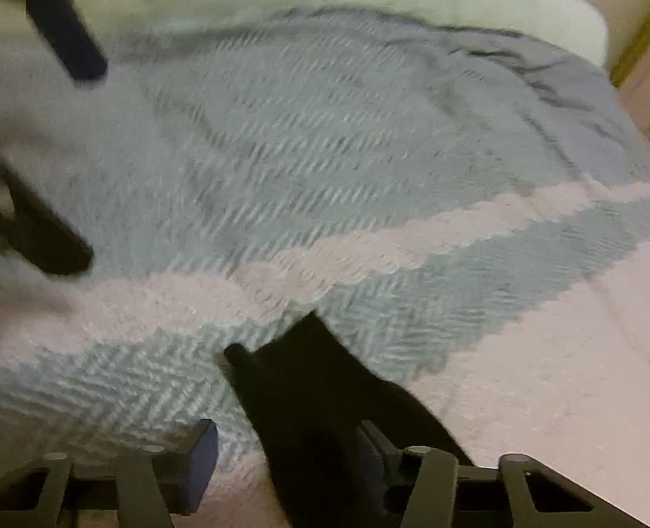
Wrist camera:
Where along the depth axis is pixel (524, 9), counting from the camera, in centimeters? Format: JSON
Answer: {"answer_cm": 70.5}
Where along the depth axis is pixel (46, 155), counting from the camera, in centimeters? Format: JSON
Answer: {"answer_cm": 22.7}
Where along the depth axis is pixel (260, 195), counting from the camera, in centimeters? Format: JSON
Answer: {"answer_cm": 26.2}
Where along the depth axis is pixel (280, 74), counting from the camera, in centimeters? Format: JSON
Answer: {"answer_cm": 36.3}
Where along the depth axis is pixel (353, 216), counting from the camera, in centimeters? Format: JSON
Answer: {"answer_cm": 28.0}
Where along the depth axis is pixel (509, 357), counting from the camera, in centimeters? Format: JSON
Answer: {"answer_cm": 25.6}
